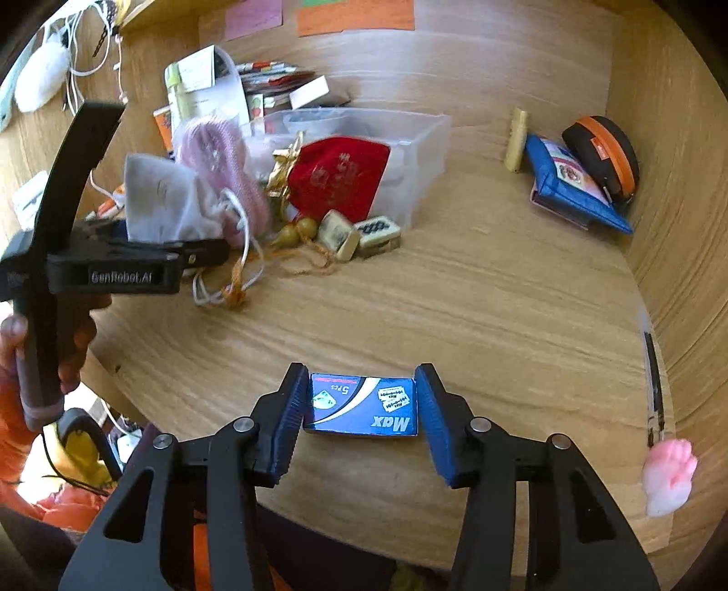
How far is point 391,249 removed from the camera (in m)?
0.209

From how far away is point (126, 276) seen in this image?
4.04 inches

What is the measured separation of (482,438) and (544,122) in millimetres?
459

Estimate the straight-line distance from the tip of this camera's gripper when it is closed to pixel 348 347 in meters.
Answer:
0.026

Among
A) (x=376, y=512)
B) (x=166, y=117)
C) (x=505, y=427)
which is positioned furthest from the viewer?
(x=166, y=117)

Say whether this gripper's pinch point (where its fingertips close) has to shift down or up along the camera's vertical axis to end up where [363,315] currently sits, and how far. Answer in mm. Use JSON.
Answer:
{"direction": "up", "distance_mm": 29}

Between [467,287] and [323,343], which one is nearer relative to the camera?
[323,343]

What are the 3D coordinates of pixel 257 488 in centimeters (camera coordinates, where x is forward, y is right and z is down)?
(9.8, -4.5, 8.2)

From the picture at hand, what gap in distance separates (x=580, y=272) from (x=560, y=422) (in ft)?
0.496

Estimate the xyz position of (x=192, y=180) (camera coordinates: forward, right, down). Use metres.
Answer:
(0.156, -0.115, -0.084)

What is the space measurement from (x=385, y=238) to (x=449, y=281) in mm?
55

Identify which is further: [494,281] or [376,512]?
[494,281]

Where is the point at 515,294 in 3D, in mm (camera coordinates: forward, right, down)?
(176, 109, -6)

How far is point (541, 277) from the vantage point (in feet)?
0.616

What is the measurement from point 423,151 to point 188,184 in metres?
0.179

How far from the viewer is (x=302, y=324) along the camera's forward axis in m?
0.163

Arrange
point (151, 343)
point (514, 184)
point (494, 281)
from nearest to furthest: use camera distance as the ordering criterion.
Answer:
1. point (151, 343)
2. point (494, 281)
3. point (514, 184)

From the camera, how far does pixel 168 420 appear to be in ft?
0.383

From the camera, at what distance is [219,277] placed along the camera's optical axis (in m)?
0.194

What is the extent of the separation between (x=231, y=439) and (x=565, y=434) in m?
0.153

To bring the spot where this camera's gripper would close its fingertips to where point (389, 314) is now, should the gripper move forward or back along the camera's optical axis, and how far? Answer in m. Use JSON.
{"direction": "forward", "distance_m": 0.037}

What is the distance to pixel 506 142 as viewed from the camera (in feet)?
1.141

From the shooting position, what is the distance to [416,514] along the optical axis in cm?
9.1

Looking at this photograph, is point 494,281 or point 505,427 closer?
point 505,427

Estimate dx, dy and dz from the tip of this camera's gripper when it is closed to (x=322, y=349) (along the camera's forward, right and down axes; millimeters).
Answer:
(22, -21, -11)

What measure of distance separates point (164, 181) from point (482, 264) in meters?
0.242

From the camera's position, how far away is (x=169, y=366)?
141mm
